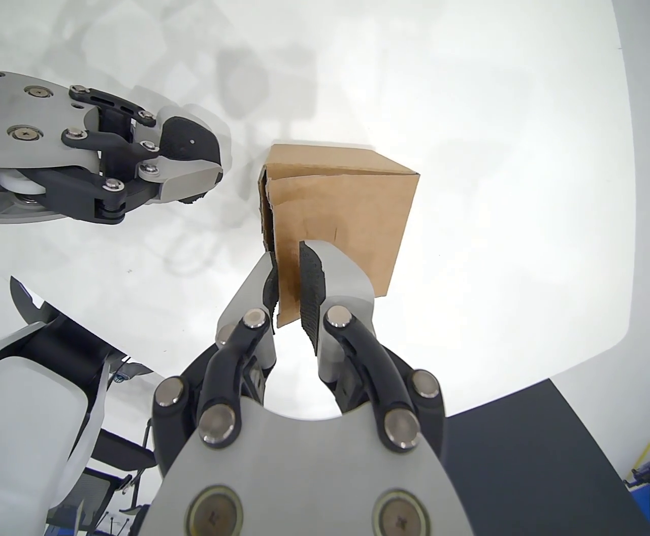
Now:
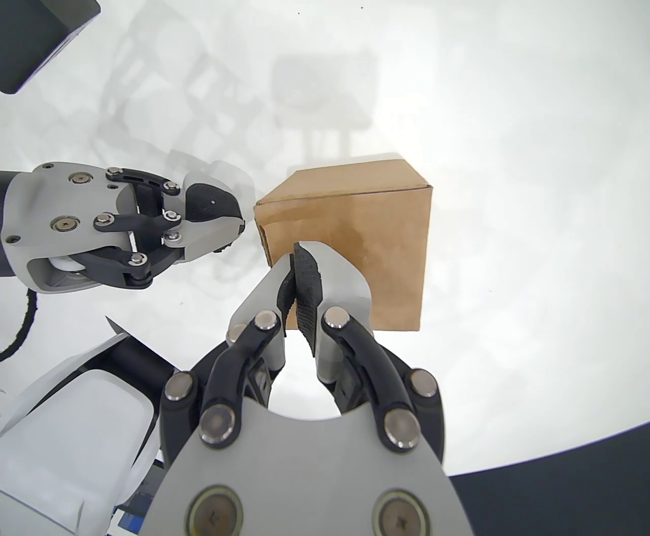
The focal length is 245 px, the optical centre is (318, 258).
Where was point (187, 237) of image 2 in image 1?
[164, 173]
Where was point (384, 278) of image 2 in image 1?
[377, 221]
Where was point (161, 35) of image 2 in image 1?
out of view
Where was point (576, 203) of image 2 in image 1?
[514, 180]
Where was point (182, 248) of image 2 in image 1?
[158, 185]
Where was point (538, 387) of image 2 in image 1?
[473, 343]
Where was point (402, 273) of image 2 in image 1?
[393, 217]
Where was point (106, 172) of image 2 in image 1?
[70, 90]
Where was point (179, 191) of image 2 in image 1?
[154, 122]
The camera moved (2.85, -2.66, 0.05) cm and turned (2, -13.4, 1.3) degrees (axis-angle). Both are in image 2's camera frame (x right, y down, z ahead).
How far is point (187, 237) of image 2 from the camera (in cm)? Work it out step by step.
In image 1: (164, 173)
Lens distortion: small
Corrected for the turn = (164, 173) rotated by (-2, 13.4, -1.3) degrees = (234, 193)
Disparity in x = 234 - 187 = 47 px
Pixels from centre = 234 - 318 = -84 px
Depth = (focal length · move right - pixels from centre · move ahead) / disparity = (245 · 2.85 - (-84) · 0.05) / 47 = (698.25 - (-4.2)) / 47 = 702.45 / 47 = 14.9 cm
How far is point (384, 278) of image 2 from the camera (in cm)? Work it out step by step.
In image 1: (377, 221)
Lens distortion: small
Corrected for the turn = (377, 221) rotated by (-2, 13.4, -1.3) degrees = (441, 225)
Disparity in x = 441 - 384 = 57 px
Pixels from centre = 441 - 318 = 123 px
Depth = (focal length · move right - pixels from centre · move ahead) / disparity = (245 · 2.85 - 123 · 0.05) / 57 = (698.25 - 6.15) / 57 = 692.1 / 57 = 12.1 cm
